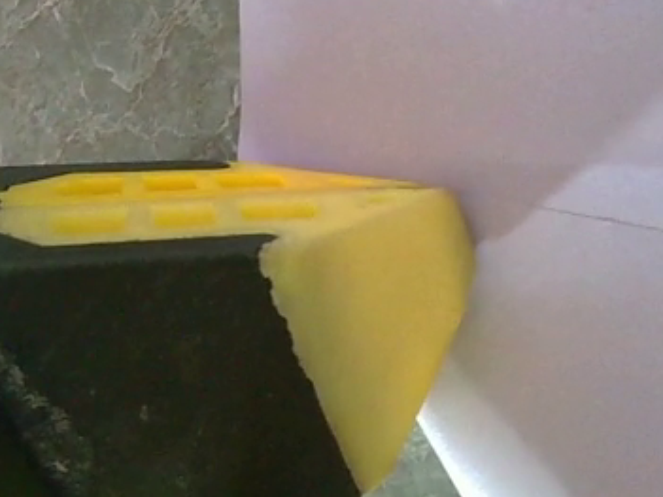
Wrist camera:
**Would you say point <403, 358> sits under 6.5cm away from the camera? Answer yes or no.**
No

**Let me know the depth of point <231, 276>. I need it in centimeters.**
About 7.6cm

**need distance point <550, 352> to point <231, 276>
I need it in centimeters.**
About 5.2cm

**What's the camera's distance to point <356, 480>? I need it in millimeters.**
About 87mm

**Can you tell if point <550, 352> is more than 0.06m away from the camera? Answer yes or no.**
Yes

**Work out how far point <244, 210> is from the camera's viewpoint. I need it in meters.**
About 0.094m

